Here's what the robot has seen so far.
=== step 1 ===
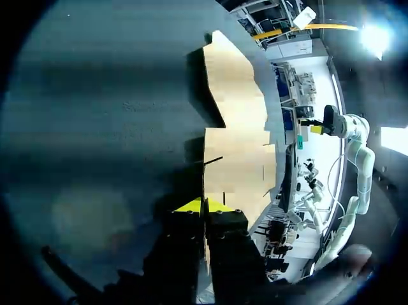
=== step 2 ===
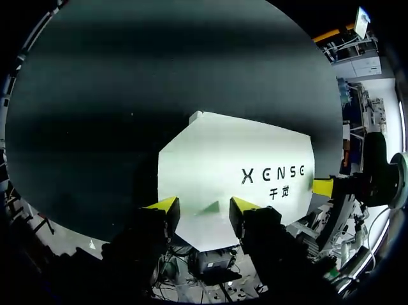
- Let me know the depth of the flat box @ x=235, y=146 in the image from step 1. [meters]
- 0.20 meters.
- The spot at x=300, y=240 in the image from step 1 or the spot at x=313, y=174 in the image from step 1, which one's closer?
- The spot at x=313, y=174 in the image from step 1.
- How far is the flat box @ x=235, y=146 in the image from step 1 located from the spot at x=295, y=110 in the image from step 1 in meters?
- 4.45 meters.
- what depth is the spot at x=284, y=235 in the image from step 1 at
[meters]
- 1.53 meters.
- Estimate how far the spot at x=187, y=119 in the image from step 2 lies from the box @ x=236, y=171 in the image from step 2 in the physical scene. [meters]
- 0.08 meters.
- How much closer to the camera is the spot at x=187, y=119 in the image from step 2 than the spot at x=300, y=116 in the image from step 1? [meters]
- 3.26 meters.
